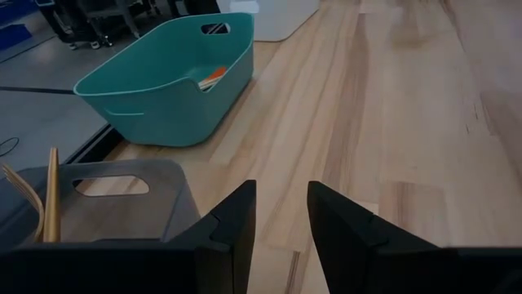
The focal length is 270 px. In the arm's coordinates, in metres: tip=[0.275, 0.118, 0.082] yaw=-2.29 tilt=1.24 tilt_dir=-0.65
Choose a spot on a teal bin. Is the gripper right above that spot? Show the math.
Teal bin: at (149, 93)
Spot straight below the gripper: (306, 289)
Offset right in the image ≈ -0.111 m
Offset up in the image ≈ 0.134 m
Image right, in the arm's axes = (cos(yaw), sin(yaw)) = (cos(-2.29), sin(-2.29)) = (-0.659, -0.752)
Image up, in the arm's axes = (-sin(yaw), cos(yaw)) = (0.752, -0.659)
Move = offset right × image right + offset up × image up = -0.111 × (-0.659, -0.752) + 0.134 × (0.752, -0.659) = (0.174, -0.005) m
New position = tip + move = (0.275, 0.118) + (0.174, -0.005) = (0.449, 0.113) m
Distance to move = √(0.174² + (-0.005)²) = 0.174 m
Lined up (within 0.02 m)? 0.174 ≥ 0.02, so no
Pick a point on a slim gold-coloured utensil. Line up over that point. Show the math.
Slim gold-coloured utensil: at (51, 221)
Spot straight below the gripper: (306, 289)
Offset right in the image ≈ -0.132 m
Offset up in the image ≈ 0.014 m
Image right, in the arm's axes = (cos(yaw), sin(yaw)) = (cos(-2.29), sin(-2.29)) = (-0.659, -0.752)
Image up, in the arm's axes = (-sin(yaw), cos(yaw)) = (0.752, -0.659)
Move = offset right × image right + offset up × image up = -0.132 × (-0.659, -0.752) + 0.014 × (0.752, -0.659) = (0.098, 0.090) m
New position = tip + move = (0.275, 0.118) + (0.098, 0.090) = (0.373, 0.208) m
Distance to move = √(0.098² + 0.090²) = 0.133 m
Lined up to begin with (within 0.02 m)? 0.133 ≥ 0.02, so no
